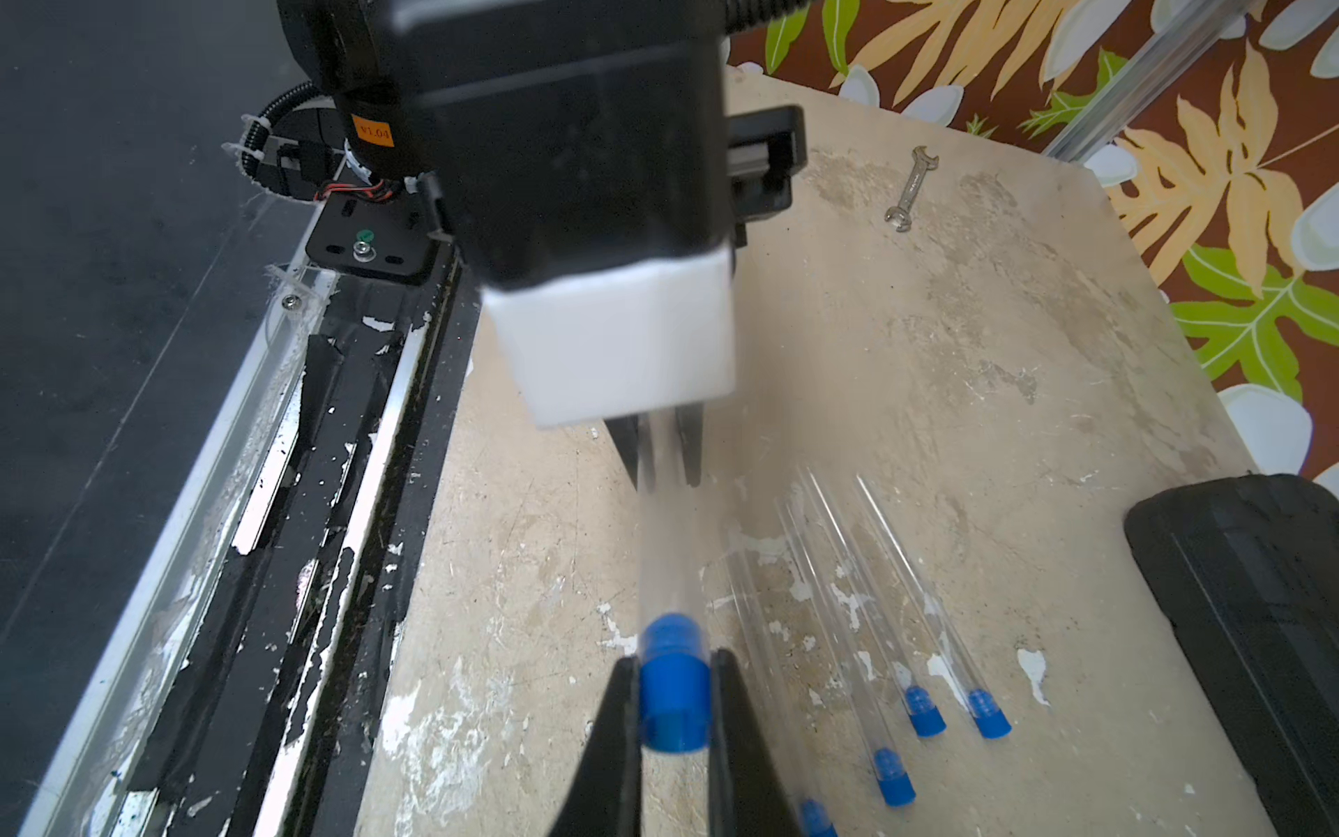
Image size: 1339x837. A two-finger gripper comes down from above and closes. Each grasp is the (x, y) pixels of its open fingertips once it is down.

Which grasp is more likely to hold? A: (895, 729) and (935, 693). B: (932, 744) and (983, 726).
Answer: A

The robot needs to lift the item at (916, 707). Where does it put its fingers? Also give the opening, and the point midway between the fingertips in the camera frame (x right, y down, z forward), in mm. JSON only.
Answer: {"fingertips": [[892, 717], [940, 703]], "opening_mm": 35, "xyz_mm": [145, 158, 271]}

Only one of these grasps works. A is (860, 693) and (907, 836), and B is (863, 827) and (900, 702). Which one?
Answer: A

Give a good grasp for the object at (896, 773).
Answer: [[843, 764], [930, 778]]

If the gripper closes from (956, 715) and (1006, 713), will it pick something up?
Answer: Yes

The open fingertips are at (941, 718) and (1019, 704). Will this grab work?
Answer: Yes

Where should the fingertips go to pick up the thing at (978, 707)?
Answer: [[944, 699], [1015, 723]]

